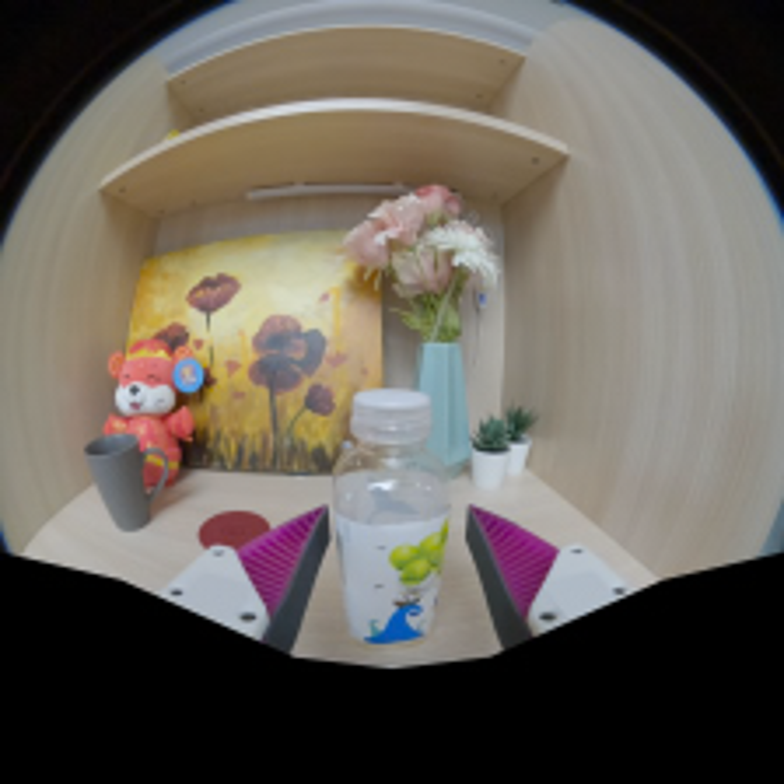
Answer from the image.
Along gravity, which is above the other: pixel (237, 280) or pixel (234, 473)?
Pixel (237, 280)
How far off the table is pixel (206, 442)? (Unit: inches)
2.0 inches
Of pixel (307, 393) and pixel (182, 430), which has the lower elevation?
Pixel (182, 430)
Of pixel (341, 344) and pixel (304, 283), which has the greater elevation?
Pixel (304, 283)
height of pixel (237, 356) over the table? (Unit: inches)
7.3 inches
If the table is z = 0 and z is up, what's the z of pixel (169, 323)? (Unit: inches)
9.9 inches
